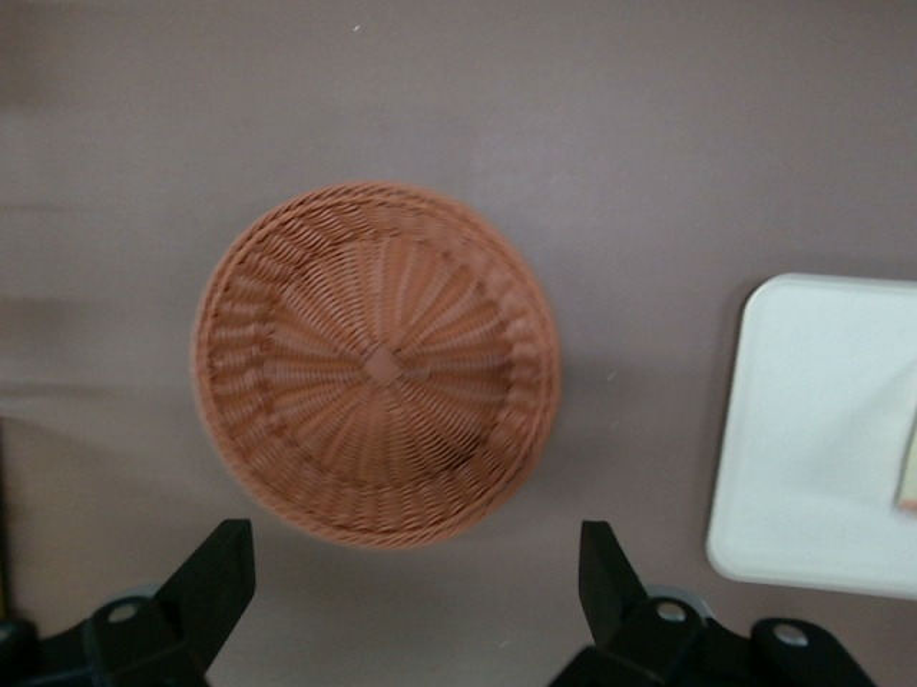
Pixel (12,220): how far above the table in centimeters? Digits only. 0.0
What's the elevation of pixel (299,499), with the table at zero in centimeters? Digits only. 4.6
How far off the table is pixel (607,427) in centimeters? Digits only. 0.0
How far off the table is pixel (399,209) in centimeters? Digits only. 4.4
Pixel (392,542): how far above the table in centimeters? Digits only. 6.0
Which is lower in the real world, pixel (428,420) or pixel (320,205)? pixel (428,420)
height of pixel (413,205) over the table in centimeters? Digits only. 5.3
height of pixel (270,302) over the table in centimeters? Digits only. 1.6
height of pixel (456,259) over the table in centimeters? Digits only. 1.6
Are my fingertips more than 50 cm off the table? no
